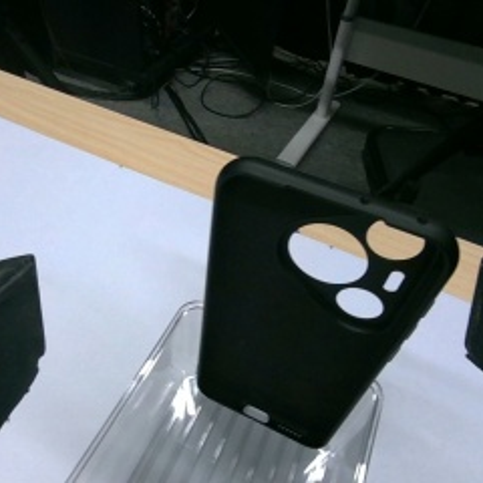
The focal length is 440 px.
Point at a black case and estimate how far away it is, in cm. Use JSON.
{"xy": [294, 357], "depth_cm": 19.1}
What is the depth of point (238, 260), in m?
0.163
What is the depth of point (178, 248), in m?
0.337
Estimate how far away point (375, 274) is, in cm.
15.0
